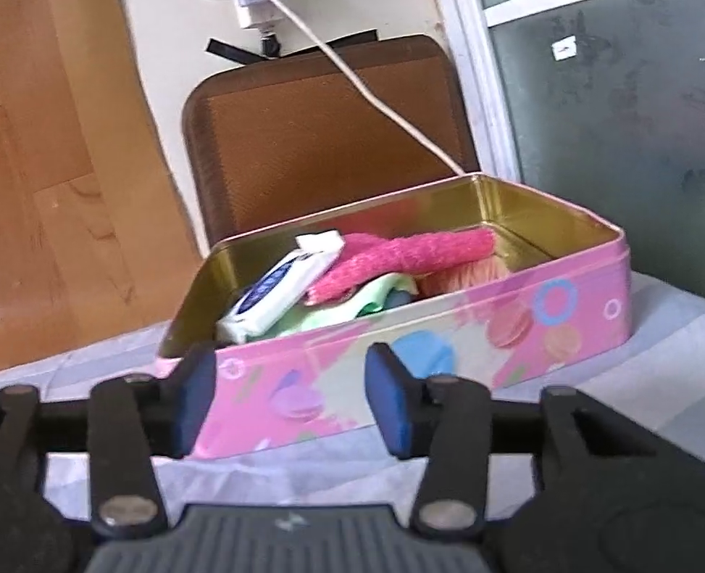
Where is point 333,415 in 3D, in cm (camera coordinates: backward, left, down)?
(-31.2, 1.0, 7.6)

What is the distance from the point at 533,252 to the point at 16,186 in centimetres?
59.8

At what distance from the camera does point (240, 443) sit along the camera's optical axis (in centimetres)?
31.4

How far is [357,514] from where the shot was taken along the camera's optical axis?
6.2cm

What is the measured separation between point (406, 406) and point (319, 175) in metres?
0.580

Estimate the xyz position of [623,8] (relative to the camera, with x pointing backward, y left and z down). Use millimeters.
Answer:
(-402, -257, -242)

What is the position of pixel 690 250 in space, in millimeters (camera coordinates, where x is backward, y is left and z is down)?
(-438, -320, -25)

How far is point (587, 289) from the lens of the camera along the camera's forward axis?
30.5cm

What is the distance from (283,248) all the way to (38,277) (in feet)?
1.061

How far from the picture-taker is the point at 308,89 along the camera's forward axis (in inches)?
24.67

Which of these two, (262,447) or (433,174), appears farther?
(433,174)

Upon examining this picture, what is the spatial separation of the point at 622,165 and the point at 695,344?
0.262 m

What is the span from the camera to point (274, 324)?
0.381 metres

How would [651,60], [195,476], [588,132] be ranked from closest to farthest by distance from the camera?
[195,476] < [651,60] < [588,132]

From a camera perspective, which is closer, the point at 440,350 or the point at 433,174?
the point at 440,350

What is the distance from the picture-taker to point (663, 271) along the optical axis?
484 mm

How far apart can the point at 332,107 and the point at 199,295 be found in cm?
31.6

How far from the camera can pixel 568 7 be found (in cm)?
47.0

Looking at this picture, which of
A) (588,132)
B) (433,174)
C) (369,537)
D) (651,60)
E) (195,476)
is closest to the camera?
(369,537)

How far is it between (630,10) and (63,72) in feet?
2.052

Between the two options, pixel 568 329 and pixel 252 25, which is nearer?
pixel 568 329

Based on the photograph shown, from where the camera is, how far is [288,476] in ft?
0.950

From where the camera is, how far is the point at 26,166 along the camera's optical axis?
568mm
